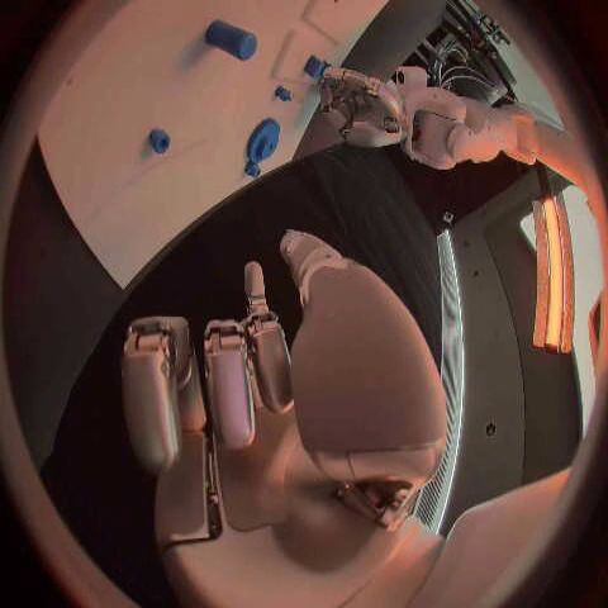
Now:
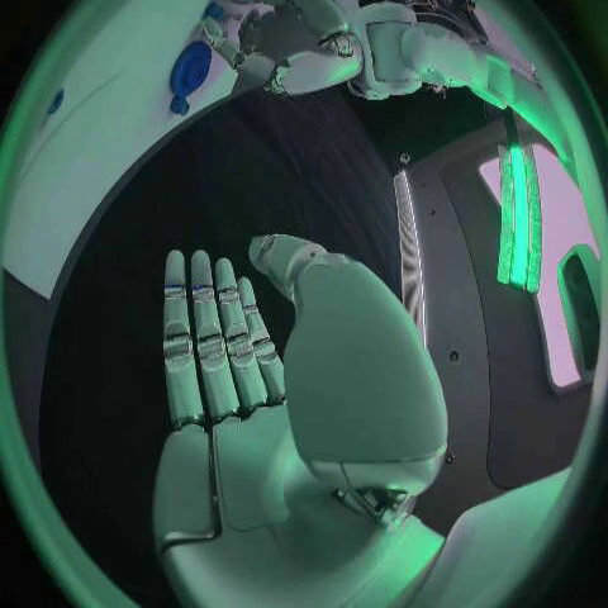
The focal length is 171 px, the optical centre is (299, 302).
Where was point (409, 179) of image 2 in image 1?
[452, 238]
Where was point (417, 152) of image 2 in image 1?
[460, 210]
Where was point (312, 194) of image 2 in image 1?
[357, 253]
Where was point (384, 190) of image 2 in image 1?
[427, 251]
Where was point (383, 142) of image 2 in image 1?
[426, 201]
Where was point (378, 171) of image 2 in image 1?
[421, 232]
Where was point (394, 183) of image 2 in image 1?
[437, 242]
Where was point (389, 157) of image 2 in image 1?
[433, 218]
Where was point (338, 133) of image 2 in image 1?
[384, 193]
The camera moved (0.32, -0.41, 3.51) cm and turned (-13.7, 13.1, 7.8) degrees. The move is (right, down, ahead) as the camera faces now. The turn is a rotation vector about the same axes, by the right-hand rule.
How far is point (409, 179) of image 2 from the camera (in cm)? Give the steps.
In image 1: (452, 238)
Lens distortion: too large to triangulate
Estimated depth: about 210.2 cm
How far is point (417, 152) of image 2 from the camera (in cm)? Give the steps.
In image 1: (460, 210)
Lens distortion: too large to triangulate
Estimated depth: about 190.5 cm
